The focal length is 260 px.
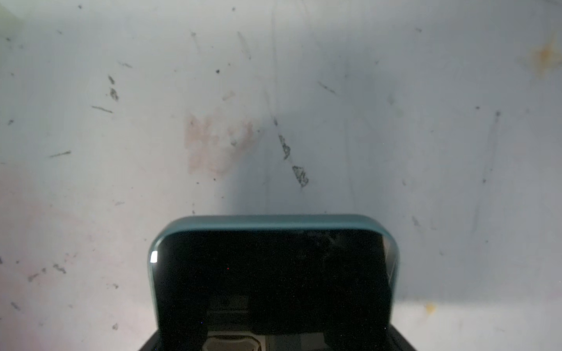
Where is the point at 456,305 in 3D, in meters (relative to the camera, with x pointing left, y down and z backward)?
(-0.073, 0.051, -0.112)

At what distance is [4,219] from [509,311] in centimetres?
21.6

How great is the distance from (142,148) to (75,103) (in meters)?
0.03

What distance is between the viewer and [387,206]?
0.11m

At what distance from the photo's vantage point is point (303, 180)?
10.8 centimetres

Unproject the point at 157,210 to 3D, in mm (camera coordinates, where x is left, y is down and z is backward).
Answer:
(52, 14, -107)

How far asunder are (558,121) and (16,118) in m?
0.22

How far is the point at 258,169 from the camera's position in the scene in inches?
4.23

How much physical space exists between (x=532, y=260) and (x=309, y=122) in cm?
10.7

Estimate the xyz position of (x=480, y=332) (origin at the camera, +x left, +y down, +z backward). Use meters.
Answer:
(-0.084, 0.063, -0.113)

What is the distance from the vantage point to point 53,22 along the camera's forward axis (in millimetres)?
103

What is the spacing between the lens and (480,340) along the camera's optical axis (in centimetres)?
11.3

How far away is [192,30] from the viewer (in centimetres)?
10.4

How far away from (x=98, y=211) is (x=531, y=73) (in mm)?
181

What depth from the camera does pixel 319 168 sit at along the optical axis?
0.354ft

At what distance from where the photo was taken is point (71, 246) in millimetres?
107

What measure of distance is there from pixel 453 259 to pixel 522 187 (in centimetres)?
3.8

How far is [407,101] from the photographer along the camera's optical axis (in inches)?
4.24
